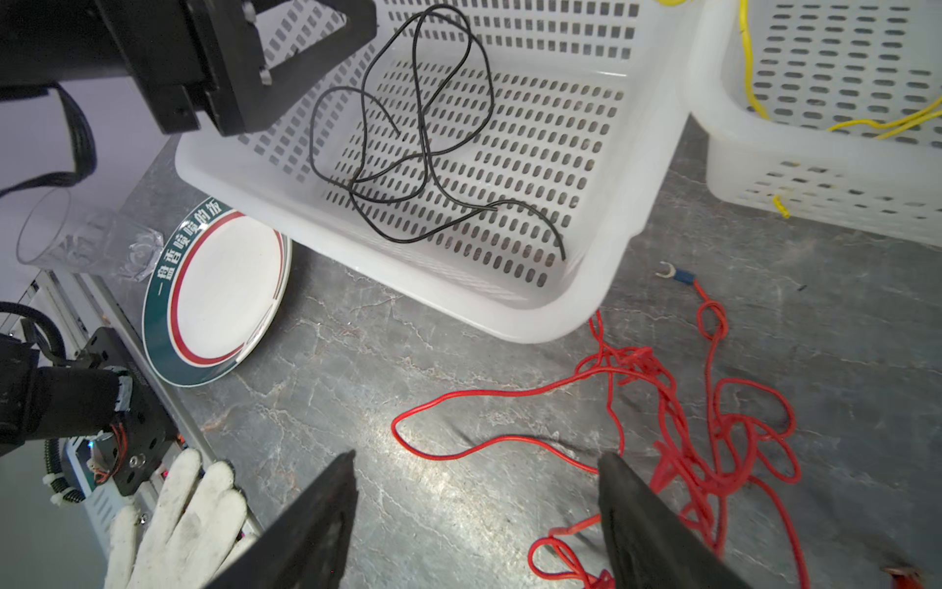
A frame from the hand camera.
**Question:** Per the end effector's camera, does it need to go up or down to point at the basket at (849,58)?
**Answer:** Head up to aim at the basket at (849,58).

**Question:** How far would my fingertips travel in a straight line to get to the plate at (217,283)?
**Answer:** I estimate 39.0 cm.

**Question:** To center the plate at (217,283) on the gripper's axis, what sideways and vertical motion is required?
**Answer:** Shift 27.8 cm left and 7.4 cm down.

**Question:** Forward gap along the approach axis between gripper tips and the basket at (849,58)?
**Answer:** The basket at (849,58): 19.7 cm.

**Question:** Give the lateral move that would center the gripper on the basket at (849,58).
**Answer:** That's 25.4 cm right.

